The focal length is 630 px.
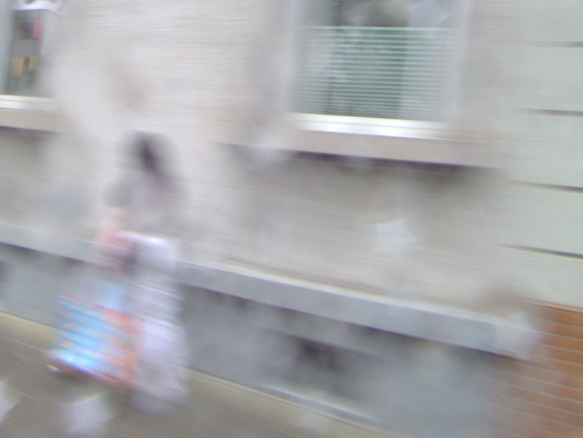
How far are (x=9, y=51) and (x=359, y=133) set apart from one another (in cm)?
361

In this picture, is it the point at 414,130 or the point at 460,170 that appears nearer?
the point at 460,170

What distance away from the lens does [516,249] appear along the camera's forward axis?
11.8ft

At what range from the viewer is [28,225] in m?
4.98

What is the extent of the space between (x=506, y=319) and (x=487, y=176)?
0.75 meters

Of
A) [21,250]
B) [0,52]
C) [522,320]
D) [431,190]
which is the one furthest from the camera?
[0,52]

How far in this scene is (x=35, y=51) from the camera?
7.67m

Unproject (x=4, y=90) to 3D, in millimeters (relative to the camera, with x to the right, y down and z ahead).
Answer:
(-2730, -1169, 5707)

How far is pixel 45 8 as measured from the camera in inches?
303

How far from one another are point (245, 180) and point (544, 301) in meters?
1.88

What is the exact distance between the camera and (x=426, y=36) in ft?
13.3

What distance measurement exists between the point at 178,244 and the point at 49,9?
5.27m

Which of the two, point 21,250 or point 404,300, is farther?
point 21,250

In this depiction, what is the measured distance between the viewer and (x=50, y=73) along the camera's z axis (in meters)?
7.95

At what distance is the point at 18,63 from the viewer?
5851 mm

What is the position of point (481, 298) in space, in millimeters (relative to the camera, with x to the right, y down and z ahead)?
(1025, 417, 3655)

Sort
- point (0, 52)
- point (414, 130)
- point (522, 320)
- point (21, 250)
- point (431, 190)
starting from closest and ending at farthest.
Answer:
point (522, 320) → point (431, 190) → point (414, 130) → point (21, 250) → point (0, 52)

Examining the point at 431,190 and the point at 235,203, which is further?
the point at 235,203

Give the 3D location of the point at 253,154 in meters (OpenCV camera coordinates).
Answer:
(-0.27, -0.42, 4.20)

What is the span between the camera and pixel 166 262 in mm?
3810

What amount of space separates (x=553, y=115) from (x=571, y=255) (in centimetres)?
72

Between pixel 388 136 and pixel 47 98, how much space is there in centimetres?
553

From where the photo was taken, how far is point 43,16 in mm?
7747
